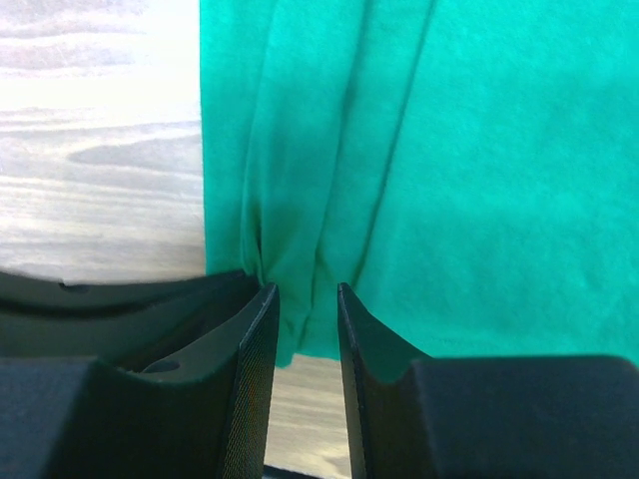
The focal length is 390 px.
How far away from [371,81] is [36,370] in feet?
0.465

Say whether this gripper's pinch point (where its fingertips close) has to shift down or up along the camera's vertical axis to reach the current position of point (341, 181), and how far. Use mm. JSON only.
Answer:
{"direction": "up", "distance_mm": 45}

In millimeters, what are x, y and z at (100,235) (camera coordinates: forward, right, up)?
(209, -119, 4)

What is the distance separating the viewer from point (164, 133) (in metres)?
0.179

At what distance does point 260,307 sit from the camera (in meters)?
0.119

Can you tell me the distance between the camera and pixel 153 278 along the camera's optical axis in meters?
0.209

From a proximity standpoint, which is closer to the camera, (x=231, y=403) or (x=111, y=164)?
(x=231, y=403)

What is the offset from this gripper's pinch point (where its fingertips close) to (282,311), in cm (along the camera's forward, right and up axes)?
(3.7, -1.3, -1.4)

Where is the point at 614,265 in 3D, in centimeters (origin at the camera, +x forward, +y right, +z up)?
(14.5, 10.9, -0.9)

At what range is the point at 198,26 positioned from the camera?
0.522 feet

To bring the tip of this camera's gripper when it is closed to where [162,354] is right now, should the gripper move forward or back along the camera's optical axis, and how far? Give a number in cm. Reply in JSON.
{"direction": "back", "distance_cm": 2.3}

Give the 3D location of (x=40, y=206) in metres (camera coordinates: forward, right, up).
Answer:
(0.213, -0.155, 0.020)

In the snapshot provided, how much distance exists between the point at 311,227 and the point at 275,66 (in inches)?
2.60

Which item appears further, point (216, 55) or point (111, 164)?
point (111, 164)

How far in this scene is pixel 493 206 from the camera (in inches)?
5.89

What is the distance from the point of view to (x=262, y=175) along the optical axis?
167 mm

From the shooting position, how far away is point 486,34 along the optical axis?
0.133 m

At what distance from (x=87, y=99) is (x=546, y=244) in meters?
0.211

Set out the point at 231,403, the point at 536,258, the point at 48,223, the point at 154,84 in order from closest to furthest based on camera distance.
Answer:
the point at 231,403
the point at 536,258
the point at 154,84
the point at 48,223

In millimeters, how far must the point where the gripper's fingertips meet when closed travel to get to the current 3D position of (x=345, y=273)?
31

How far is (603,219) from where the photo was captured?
141 millimetres

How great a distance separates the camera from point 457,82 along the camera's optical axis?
0.139 meters

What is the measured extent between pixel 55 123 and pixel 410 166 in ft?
0.572

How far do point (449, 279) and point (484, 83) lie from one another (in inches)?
2.98

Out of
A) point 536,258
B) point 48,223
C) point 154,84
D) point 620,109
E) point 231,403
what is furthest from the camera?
point 48,223

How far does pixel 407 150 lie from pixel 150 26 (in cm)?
12.0

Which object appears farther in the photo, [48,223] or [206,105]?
[48,223]
